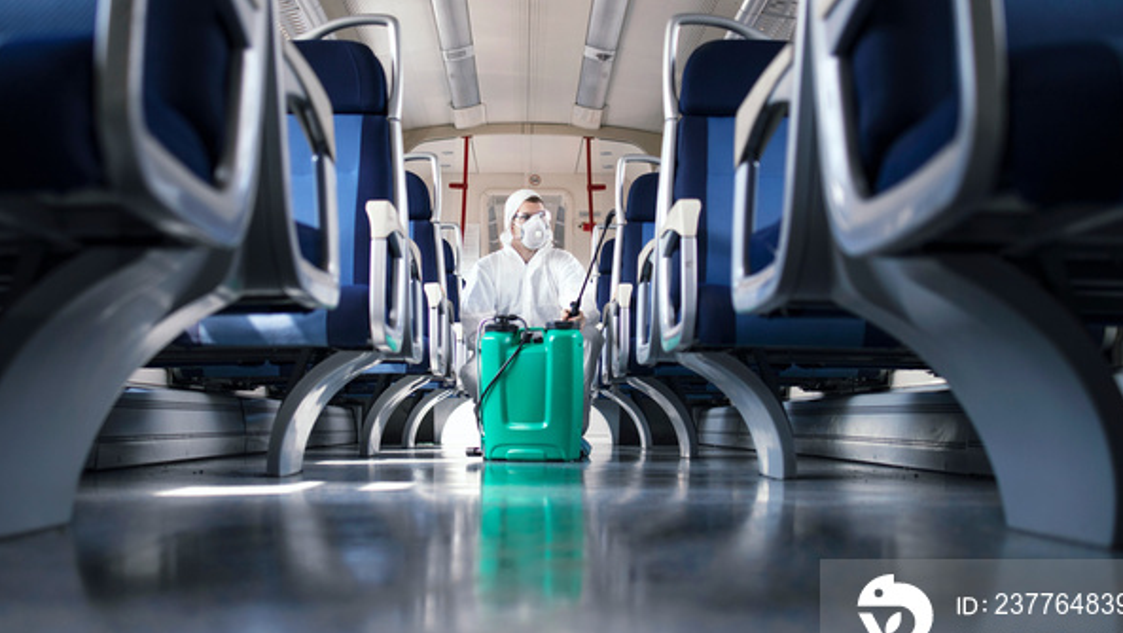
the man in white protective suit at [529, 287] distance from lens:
471 cm.
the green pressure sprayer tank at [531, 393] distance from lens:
350 cm.
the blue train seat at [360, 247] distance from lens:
257 cm.
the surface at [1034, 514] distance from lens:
161 cm.
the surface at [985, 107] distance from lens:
123 cm.
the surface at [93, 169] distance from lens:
125 cm.
